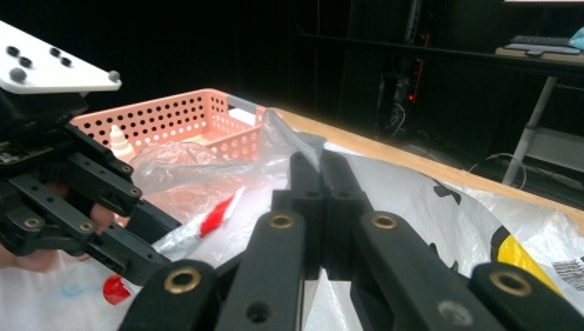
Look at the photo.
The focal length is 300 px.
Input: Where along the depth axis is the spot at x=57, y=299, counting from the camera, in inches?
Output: 10.2 in.
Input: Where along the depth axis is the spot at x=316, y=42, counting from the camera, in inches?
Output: 52.0 in.
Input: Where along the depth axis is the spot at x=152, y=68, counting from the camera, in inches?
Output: 39.8 in.
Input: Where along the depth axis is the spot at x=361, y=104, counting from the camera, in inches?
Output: 68.4 in.
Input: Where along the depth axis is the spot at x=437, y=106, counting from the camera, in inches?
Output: 70.5 in.
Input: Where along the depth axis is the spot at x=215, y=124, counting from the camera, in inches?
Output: 21.5 in.
